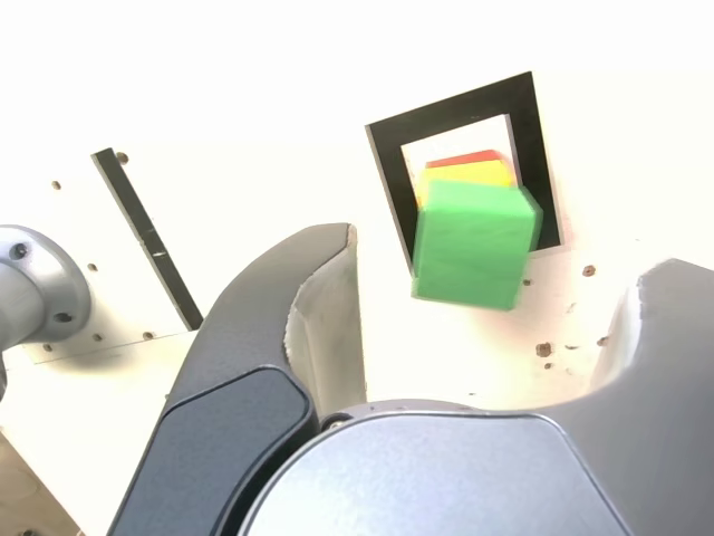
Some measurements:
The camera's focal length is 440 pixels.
**Can you tell if the point at [471, 40] is more than 10 cm away from the camera?**
Yes

**Figure out whether the point at [605, 56] or the point at [367, 346] is nearer the camera.**
point at [605, 56]

**So is the point at [172, 228] further from the camera than 59 cm, would you say?**
No

**Is the point at [366, 325] in excess of 10 cm from the lens?**
Yes

**camera to the point at [80, 216] distance pls
(in centimetres)**
32.6

**the depth at the point at [22, 180]? (in centimetres)**
32.2

**Taking depth into account, what's the distance between the point at [80, 216] and the point at [172, 228]? (in centimetres)**
7.5

